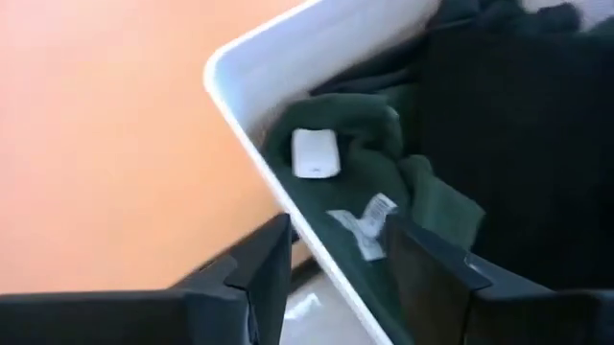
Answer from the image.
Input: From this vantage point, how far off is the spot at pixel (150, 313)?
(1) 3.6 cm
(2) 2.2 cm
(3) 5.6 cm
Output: 1
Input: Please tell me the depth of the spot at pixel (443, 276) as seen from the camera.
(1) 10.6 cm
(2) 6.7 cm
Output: 2
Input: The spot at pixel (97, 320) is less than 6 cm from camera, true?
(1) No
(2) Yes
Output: 2
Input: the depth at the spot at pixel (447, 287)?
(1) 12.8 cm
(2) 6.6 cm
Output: 2
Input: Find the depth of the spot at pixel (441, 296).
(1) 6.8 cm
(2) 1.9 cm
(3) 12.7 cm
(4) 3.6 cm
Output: 1
